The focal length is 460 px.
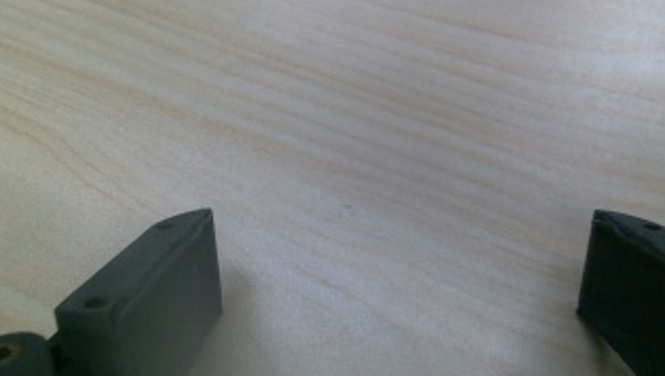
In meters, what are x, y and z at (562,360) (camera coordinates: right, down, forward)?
(0.048, 0.036, 0.092)

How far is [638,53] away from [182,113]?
13.6 centimetres

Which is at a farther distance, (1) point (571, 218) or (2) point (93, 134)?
(2) point (93, 134)

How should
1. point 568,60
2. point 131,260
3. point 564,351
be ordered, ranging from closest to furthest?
point 131,260, point 564,351, point 568,60

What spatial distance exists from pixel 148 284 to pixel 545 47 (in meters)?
0.13

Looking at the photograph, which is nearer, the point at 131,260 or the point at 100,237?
the point at 131,260

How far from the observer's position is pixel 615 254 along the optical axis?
3.01 inches

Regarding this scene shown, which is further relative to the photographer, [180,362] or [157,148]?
[157,148]

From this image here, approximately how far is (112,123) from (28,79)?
34 millimetres

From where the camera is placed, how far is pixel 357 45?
142mm

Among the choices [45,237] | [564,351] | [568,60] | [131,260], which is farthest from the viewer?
[568,60]

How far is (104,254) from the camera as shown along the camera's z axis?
0.11m

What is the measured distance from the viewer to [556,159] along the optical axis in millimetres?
117

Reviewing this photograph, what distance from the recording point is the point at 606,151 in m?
0.12

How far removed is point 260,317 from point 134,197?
0.151 ft

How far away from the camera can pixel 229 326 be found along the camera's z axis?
0.327 ft

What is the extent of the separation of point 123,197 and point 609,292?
0.11 m

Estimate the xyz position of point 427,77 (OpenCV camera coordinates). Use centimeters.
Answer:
(2.8, -3.2, 13.4)

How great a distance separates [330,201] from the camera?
4.50 inches

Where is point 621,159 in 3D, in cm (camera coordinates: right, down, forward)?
(7.6, -0.8, 11.6)

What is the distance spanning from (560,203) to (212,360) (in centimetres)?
8.9

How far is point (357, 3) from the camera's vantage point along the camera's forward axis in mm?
152

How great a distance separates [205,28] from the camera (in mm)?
148
